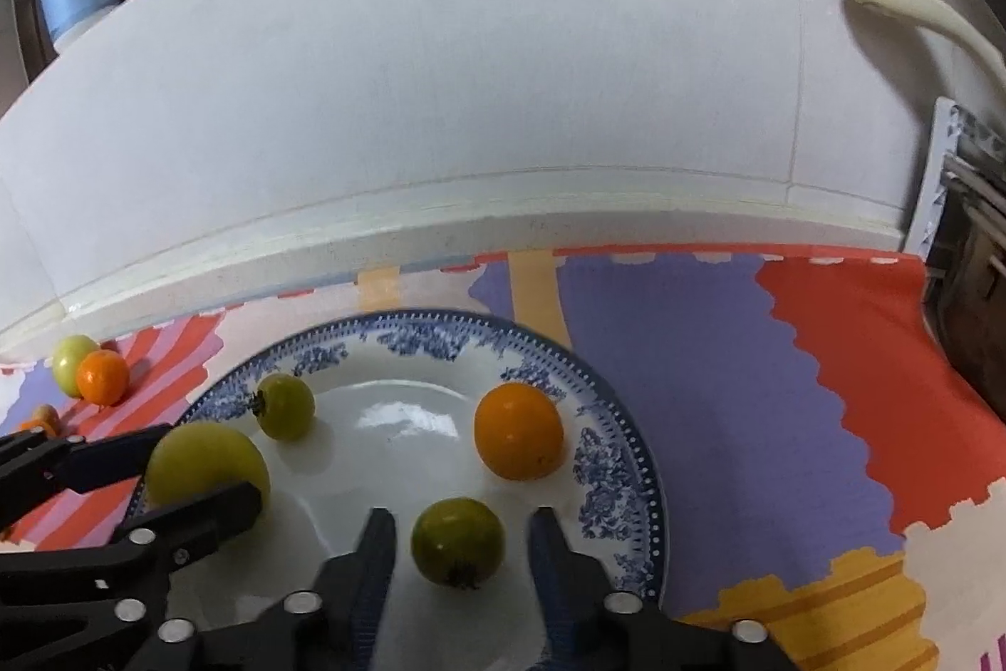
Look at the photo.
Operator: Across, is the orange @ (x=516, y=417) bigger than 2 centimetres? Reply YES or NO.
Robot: YES
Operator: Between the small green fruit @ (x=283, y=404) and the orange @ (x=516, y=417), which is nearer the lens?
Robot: orange
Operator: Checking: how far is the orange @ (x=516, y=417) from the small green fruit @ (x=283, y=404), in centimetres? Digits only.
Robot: 9.5
